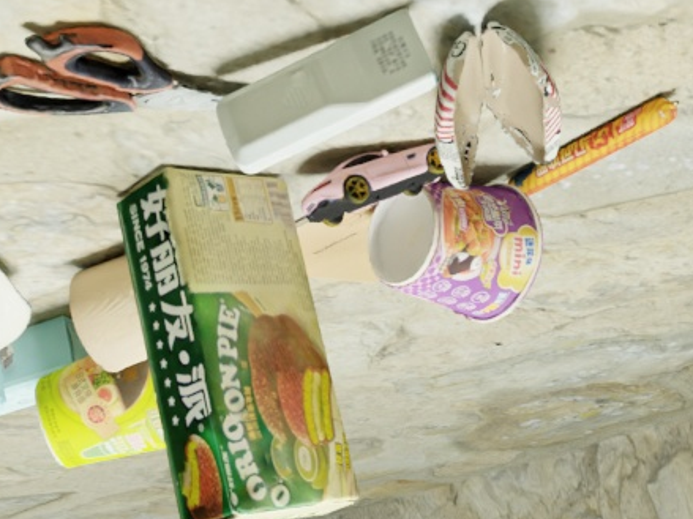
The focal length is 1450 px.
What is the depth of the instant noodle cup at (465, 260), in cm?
111.6
